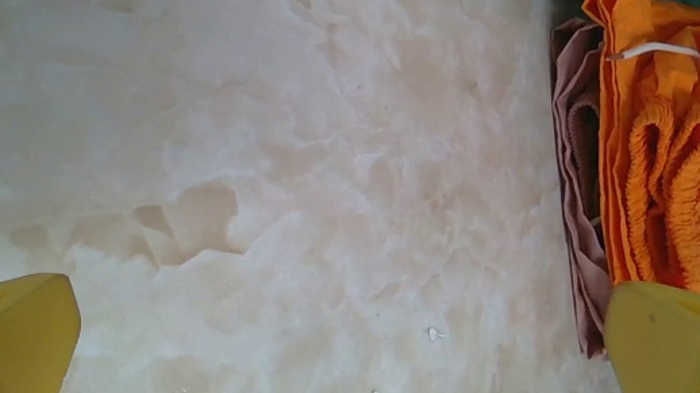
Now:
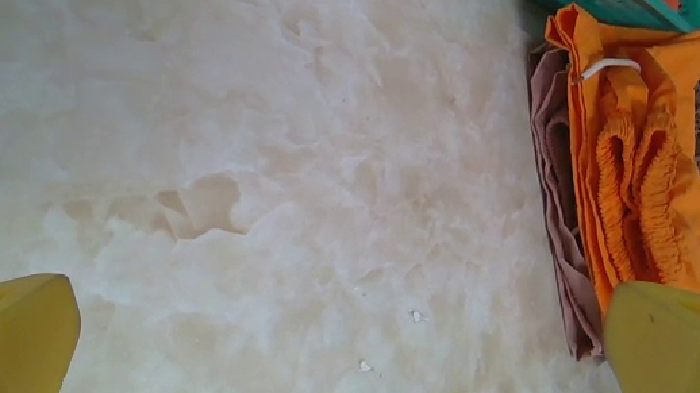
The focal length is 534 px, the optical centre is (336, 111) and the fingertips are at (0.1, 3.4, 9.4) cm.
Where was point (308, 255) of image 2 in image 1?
[317, 274]
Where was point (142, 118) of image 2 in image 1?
[116, 113]
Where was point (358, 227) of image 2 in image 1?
[373, 236]
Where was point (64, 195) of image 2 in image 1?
[8, 218]
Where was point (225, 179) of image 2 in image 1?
[220, 188]
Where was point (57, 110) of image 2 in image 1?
out of view
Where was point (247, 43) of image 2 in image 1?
[249, 18]
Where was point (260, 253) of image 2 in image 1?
[261, 275]
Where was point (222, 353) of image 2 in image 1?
out of view
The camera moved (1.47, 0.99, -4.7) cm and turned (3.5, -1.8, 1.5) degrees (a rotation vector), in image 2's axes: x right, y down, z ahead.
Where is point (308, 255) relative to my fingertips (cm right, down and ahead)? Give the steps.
In image 1: (317, 274)
Lens distortion: small
Corrected for the turn = (317, 274) rotated by (-3.5, 1.8, -1.5) degrees = (338, 311)
Parallax in y = 311 - 255 = 56 px
Pixels from centre = 311 - 111 = 200 px
Depth = (focal length × move down - pixels from centre × move ahead) / parallax = (534 × 0.99 - 200 × (-4.7)) / 56 = (528.66 - (-940)) / 56 = 1468.66 / 56 = 26.2 cm
Right of the camera = (x - centre x) × depth / focal length = (308 - 336) × 26.2 / 534 = -1.4 cm
Down from the camera = (y - centre y) × depth / focal length = (255 - 111) × 26.2 / 534 = 7.1 cm
Offset = (right, down, depth) - fingertips = (-1.4, 7.1, 26.2) - (0.1, 3.4, 9.4) = (-1.5, 3.7, 16.8) cm
Would closing now pinch that exact spot? no
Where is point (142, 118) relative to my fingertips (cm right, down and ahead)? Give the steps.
In image 1: (116, 113)
Lens distortion: small
Corrected for the turn = (116, 113) rotated by (-3.5, 1.8, -1.5) degrees = (135, 151)
Parallax in y = 151 - 118 = 33 px
Pixels from centre = 151 - 111 = 40 px
Depth = (focal length × move down - pixels from centre × move ahead) / parallax = (534 × 0.99 - 40 × (-4.7)) / 33 = (528.66 - (-188)) / 33 = 716.66 / 33 = 21.7 cm
Right of the camera = (x - centre x) × depth / focal length = (142 - 336) × 21.7 / 534 = -7.9 cm
Down from the camera = (y - centre y) × depth / focal length = (118 - 111) × 21.7 / 534 = 0.3 cm
Offset = (right, down, depth) - fingertips = (-7.9, 0.3, 21.7) - (0.1, 3.4, 9.4) = (-8.0, -3.1, 12.3) cm
Would closing now pinch that exact spot? no
